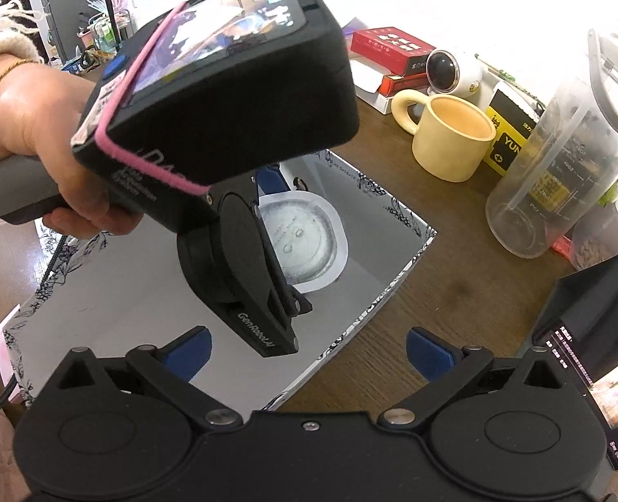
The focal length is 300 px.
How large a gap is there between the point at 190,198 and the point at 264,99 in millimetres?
36

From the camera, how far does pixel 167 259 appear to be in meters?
0.239

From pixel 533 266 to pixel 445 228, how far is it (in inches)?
4.94

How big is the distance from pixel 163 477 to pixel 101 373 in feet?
0.131

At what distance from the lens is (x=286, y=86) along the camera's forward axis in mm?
51

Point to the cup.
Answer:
[304, 242]

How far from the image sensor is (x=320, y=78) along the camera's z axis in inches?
2.01

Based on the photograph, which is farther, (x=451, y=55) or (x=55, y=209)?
(x=451, y=55)

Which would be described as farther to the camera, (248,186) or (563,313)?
(563,313)

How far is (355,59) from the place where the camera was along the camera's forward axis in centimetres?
37.4

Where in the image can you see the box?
(395, 281)

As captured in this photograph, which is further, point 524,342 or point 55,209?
point 524,342

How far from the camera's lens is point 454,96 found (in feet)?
1.026

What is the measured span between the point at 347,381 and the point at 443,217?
0.201m

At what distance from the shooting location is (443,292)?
26.8 centimetres

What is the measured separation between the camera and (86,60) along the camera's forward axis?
1451 mm

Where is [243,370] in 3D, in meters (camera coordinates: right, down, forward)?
(-0.050, 0.092, 0.218)

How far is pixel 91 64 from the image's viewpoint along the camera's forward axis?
4.655 ft

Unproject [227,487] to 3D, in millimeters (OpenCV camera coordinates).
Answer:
(-13, 38, 36)
